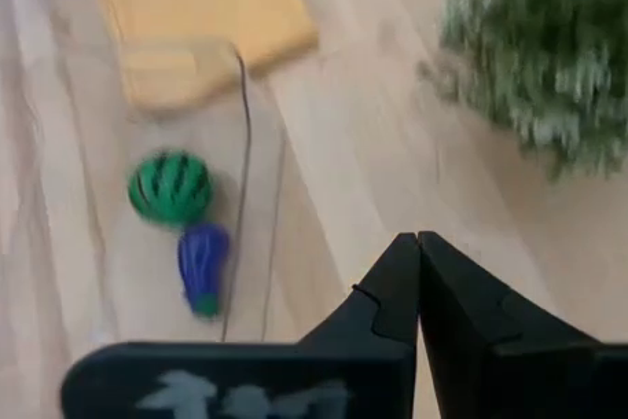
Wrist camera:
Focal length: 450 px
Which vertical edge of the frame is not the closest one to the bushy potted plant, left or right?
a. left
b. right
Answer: a
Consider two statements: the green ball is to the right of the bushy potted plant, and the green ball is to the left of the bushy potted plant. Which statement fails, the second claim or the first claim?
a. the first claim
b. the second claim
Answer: a
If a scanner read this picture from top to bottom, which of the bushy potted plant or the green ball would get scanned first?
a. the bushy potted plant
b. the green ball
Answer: a
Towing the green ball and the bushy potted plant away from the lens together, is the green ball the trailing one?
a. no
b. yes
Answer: a
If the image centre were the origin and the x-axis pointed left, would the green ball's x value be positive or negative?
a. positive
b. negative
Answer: a
